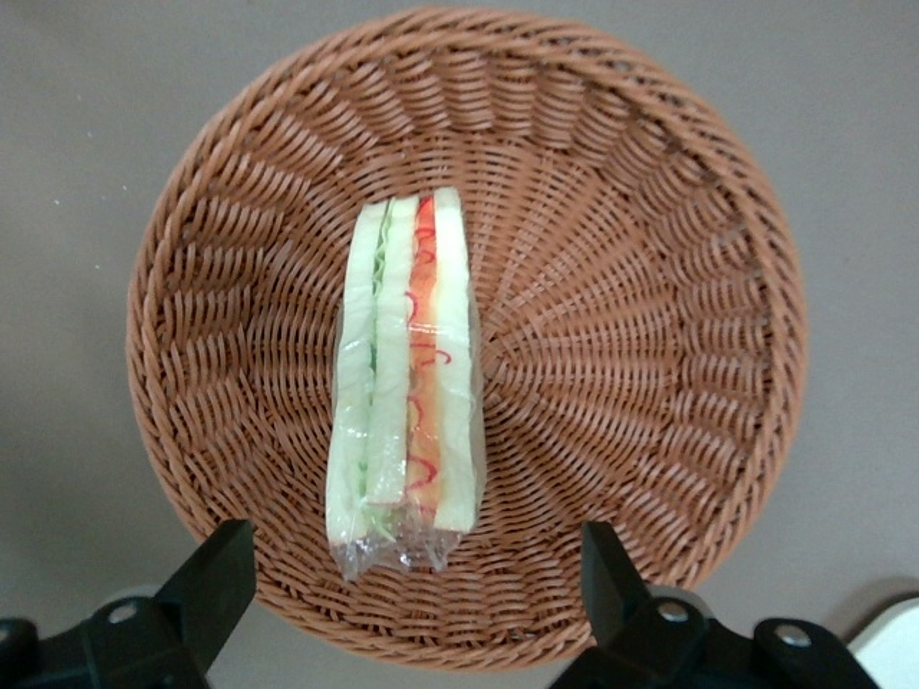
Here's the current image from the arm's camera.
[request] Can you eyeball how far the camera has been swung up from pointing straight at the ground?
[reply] 10°
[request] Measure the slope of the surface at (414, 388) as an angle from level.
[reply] 37°
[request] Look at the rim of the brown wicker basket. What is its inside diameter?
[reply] 27.3 cm
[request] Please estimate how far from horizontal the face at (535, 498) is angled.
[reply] 4°
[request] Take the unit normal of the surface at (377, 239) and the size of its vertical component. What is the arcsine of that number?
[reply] 44°
